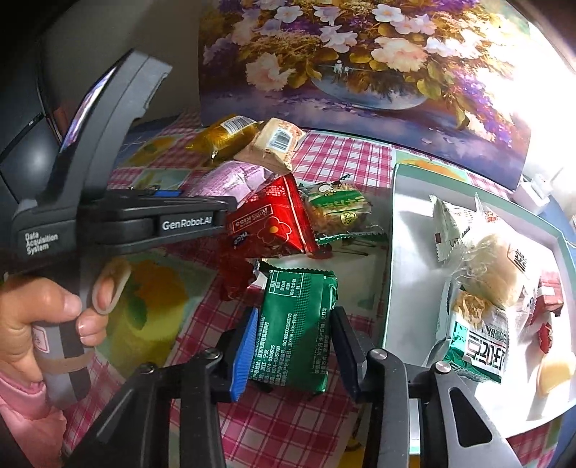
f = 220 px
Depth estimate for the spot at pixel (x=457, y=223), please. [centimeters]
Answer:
15.1 centimeters.
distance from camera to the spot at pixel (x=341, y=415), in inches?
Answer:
4.1 inches.
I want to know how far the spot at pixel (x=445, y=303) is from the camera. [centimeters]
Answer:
11.5 centimeters.
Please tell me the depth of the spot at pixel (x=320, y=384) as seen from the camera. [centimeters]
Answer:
9.5 centimeters.
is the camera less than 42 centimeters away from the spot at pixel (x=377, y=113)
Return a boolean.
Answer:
True
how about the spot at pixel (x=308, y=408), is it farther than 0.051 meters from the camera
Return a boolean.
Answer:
True
